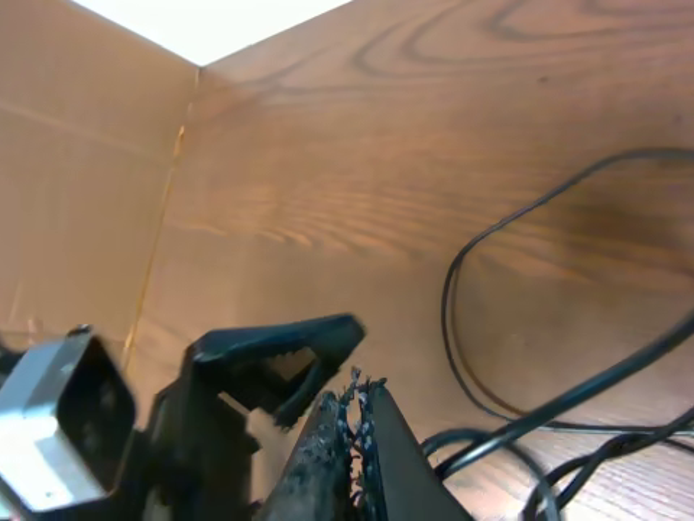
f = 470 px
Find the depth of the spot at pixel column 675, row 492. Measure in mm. 298 millimeters
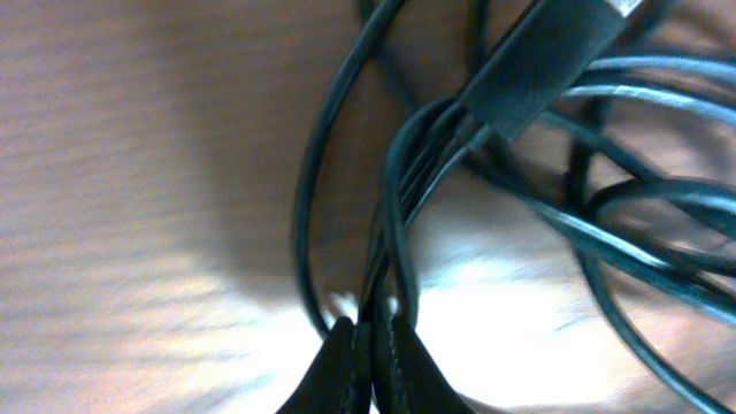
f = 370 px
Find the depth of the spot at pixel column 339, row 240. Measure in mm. 103 millimeters
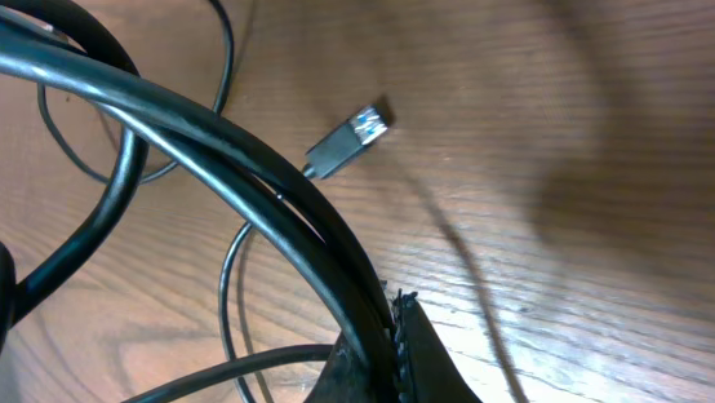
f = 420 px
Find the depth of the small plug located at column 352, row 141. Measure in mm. 180 millimeters
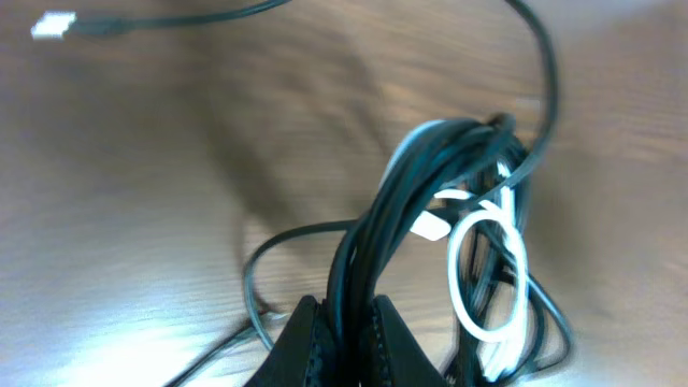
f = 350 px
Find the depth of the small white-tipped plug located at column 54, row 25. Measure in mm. 171 millimeters
